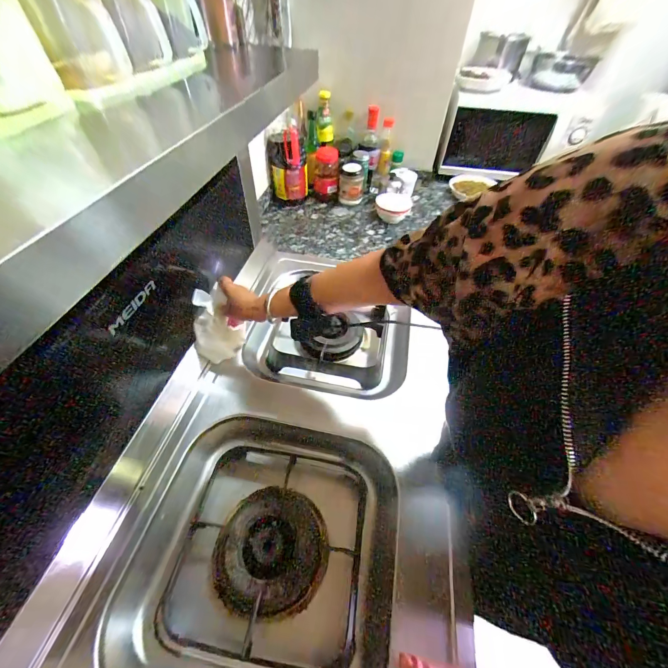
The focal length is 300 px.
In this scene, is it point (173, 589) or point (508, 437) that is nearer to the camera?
point (508, 437)

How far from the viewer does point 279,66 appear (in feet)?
2.672

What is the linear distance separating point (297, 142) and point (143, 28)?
68.4cm

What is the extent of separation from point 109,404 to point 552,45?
6.580ft

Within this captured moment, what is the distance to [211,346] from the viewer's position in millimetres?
612

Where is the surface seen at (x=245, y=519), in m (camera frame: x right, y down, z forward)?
(-0.134, 0.280, 0.458)

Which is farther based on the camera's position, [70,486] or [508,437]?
[70,486]

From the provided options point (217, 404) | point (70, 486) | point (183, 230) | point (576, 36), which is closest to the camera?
point (70, 486)

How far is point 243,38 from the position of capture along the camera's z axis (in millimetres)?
535

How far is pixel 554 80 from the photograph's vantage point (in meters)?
1.081

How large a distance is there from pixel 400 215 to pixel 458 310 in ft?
2.691

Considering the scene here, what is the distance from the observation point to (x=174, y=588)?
1.368 feet

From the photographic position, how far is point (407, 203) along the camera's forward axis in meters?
1.153

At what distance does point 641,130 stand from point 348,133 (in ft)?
4.126

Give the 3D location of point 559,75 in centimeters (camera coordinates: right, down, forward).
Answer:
(79.7, -91.4, 107.3)

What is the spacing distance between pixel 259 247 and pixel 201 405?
0.479 m

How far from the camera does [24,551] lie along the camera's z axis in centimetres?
41.0

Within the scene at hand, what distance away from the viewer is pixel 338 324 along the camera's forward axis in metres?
0.518

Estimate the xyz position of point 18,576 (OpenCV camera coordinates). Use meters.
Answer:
(-0.410, 0.315, 0.395)

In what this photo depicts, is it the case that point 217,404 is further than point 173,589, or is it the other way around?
point 217,404

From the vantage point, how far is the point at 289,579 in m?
0.414

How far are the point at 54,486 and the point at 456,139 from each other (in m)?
1.511

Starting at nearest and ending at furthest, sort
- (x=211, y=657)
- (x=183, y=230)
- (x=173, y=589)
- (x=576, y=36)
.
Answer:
(x=211, y=657)
(x=173, y=589)
(x=183, y=230)
(x=576, y=36)
